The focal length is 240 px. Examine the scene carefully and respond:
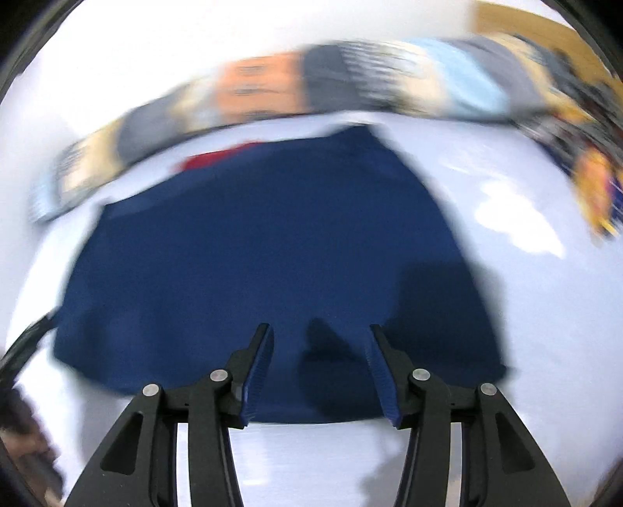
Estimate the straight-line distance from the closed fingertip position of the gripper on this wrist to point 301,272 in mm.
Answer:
91

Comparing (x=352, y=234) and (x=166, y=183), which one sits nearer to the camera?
(x=352, y=234)

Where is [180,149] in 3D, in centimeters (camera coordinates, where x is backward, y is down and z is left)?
(-43.2, -26.4, 30.4)

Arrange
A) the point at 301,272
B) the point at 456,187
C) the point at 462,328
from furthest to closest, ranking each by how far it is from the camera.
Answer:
the point at 456,187
the point at 301,272
the point at 462,328

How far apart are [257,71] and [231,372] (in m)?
0.519

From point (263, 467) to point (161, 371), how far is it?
131mm

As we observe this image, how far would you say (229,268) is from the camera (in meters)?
0.227

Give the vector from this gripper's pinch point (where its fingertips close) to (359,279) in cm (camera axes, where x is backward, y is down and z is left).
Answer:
(-7.3, -2.6, -3.6)

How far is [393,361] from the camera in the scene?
0.286ft

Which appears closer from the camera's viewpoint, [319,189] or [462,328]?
[462,328]

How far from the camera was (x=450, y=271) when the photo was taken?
19.8cm

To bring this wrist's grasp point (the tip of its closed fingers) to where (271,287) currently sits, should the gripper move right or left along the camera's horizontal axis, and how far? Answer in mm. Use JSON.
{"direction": "left", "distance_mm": 40}

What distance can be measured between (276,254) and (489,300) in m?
0.209

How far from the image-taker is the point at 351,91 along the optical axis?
35.5 centimetres

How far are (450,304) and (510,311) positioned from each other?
0.071 m

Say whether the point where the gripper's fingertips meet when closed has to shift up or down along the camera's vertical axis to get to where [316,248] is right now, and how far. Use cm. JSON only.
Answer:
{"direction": "up", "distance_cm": 5.4}

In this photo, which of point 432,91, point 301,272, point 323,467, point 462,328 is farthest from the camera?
point 432,91

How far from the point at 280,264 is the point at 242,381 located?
15.1cm

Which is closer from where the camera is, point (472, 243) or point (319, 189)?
point (472, 243)

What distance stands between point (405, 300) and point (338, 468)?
0.476ft

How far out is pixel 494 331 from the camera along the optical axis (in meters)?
0.163

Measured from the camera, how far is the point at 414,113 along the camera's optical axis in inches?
14.66

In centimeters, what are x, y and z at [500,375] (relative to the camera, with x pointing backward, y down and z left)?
(-14.2, 9.1, -15.5)

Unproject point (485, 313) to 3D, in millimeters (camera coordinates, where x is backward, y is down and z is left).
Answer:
(-173, 41, -152)

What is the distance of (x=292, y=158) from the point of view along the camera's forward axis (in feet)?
0.981

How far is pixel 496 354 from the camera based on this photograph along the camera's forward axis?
153 mm

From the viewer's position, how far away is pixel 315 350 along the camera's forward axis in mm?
177
